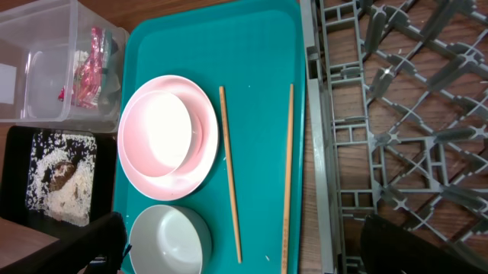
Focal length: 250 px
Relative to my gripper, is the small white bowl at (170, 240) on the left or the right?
left
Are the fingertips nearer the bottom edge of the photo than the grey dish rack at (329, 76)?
yes
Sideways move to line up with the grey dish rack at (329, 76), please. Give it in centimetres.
10.1 cm right
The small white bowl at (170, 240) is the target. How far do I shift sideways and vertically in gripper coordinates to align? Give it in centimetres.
10.9 cm left, 22.7 cm down
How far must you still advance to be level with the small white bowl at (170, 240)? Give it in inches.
7.8 in
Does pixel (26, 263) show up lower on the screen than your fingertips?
yes
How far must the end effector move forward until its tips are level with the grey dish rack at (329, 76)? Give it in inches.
8.6 in
